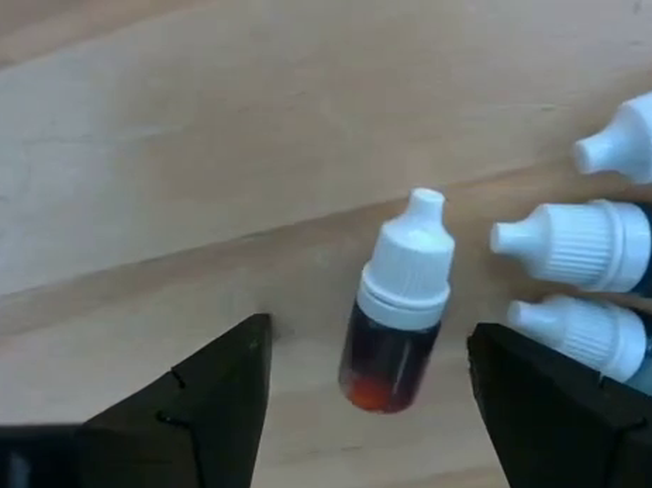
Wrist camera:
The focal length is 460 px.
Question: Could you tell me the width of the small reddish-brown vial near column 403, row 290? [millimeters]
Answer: 17mm

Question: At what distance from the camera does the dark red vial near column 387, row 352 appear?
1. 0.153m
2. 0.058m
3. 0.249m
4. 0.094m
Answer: 4

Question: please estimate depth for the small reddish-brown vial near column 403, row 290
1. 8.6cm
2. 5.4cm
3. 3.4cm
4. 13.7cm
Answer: 1

